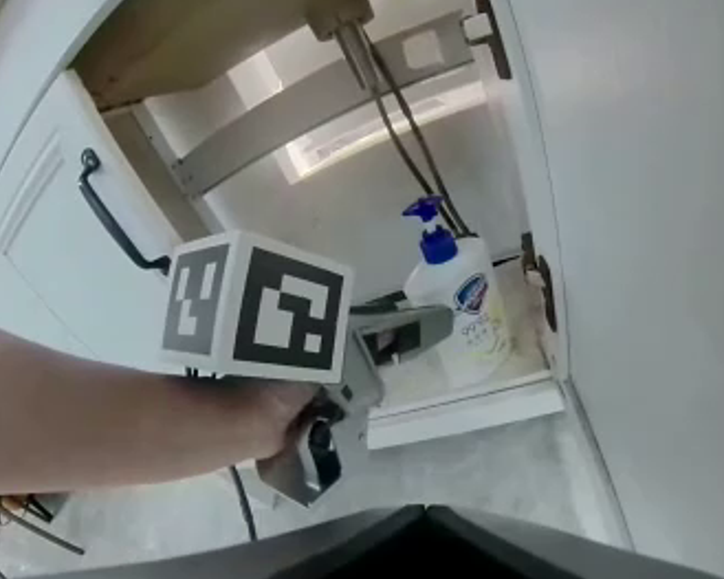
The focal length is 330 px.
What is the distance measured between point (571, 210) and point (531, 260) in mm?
115

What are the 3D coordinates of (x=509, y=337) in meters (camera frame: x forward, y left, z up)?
(0.341, -0.162, -0.052)

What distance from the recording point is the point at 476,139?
57.8 cm

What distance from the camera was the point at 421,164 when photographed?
60.3 cm

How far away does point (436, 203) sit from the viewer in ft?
0.90

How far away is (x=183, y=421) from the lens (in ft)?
0.50

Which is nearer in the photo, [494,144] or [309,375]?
[309,375]

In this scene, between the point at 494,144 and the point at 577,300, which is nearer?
the point at 577,300

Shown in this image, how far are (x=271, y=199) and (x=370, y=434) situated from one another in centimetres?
53.1

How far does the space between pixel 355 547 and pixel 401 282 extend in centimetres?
71.7

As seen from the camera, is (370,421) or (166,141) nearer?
(370,421)

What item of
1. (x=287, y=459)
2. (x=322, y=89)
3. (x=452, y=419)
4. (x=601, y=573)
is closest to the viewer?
(x=601, y=573)

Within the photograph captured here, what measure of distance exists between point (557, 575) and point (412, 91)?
2.081ft

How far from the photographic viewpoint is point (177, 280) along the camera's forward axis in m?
0.17

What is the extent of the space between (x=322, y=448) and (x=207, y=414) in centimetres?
7.4

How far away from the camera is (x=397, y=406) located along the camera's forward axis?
37.0cm

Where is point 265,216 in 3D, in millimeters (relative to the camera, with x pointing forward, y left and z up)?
(735, 211, 158)

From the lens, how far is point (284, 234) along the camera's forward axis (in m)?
0.75

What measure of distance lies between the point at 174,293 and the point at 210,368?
2.21 inches

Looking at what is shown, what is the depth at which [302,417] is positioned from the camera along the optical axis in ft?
0.66

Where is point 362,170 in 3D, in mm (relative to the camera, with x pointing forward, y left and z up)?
(651, 4, 232)

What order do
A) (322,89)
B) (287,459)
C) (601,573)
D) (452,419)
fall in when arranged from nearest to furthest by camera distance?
(601,573) < (287,459) < (452,419) < (322,89)

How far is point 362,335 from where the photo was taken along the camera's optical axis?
0.19 metres
